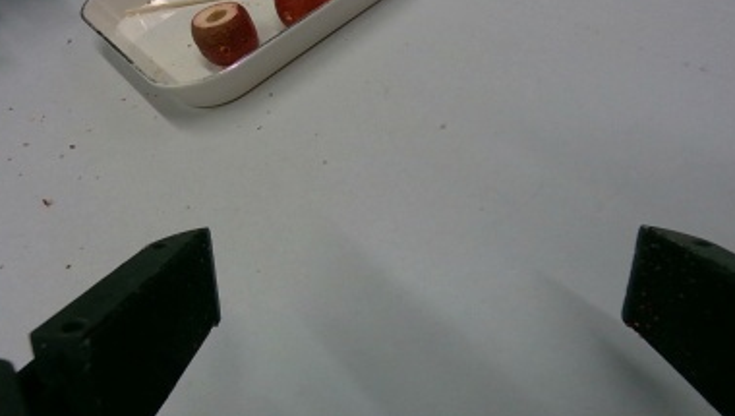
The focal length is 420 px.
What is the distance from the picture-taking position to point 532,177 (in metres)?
0.138

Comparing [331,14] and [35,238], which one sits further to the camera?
[331,14]

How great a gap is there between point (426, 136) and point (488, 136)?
0.023 m

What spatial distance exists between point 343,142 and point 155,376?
0.113m

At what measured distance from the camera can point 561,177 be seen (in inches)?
5.33

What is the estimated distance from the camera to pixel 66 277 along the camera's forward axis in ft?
0.505

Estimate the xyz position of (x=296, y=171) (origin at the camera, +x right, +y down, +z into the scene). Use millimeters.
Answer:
(-27, -14, 161)

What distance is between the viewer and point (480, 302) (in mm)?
117

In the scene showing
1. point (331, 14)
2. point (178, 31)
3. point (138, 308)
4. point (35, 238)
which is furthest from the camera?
point (178, 31)

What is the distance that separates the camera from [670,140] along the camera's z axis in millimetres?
135

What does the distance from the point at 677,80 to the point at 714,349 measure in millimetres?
123

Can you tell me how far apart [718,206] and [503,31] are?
11.0 centimetres

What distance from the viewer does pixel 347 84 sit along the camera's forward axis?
0.186 meters

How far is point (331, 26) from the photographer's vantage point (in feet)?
0.666

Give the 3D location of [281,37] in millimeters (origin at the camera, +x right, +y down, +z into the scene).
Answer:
(-37, -74, 185)

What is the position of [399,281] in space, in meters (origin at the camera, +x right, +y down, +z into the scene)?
(0.010, 0.022, 0.126)

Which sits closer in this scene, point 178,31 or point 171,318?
point 171,318

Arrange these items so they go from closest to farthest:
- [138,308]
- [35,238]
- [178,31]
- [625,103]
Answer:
1. [138,308]
2. [625,103]
3. [35,238]
4. [178,31]

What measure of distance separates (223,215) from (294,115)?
0.054 meters

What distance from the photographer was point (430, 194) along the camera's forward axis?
0.142 m

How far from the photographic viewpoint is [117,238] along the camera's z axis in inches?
6.31

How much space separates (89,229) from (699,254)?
0.191 metres

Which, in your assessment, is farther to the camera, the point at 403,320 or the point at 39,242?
the point at 39,242
